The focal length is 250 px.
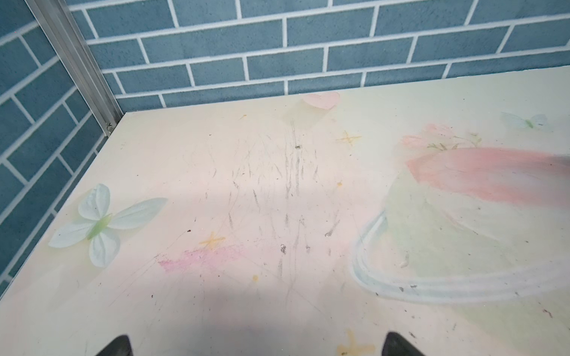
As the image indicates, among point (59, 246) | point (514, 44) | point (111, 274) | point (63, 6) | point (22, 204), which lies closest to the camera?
point (111, 274)

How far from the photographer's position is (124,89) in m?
0.424

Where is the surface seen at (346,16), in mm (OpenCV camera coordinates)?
(83, -210, 387)

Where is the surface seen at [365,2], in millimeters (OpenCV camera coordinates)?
(106, -220, 379)

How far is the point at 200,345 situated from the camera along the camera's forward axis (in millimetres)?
166

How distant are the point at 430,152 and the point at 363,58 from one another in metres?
0.196

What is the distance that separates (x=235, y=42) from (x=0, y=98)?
30.0cm

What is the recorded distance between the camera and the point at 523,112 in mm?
344

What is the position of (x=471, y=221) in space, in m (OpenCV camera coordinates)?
(0.157, 0.036, 0.235)

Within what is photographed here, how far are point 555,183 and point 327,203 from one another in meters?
0.204

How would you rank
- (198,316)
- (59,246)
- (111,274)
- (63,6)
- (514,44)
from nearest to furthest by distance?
(198,316) < (111,274) < (59,246) < (63,6) < (514,44)

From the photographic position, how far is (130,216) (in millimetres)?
251

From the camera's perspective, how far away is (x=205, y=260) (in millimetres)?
212

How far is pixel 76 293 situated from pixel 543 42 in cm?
65.6

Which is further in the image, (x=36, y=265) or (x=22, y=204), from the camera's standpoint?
(x=22, y=204)

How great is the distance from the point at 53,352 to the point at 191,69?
383 millimetres

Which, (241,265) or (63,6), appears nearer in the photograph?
(241,265)

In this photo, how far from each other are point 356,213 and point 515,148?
0.191 metres

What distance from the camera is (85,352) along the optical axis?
161mm

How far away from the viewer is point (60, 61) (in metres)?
0.351

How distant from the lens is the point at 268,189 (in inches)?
10.62

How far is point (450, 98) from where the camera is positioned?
0.376 meters
